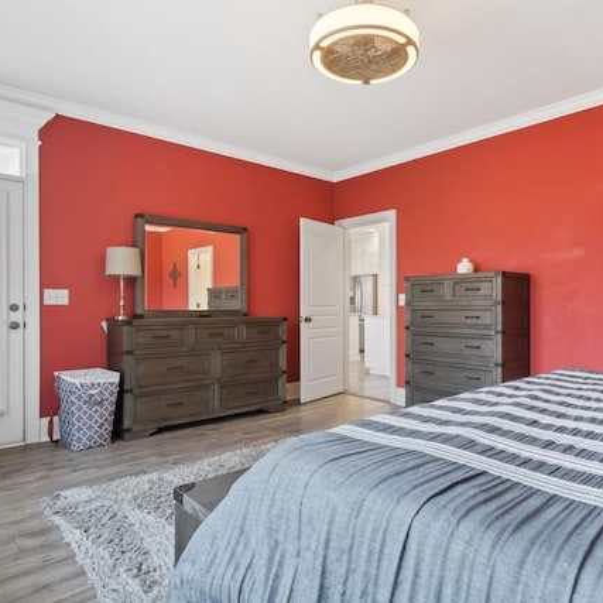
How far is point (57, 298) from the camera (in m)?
3.592
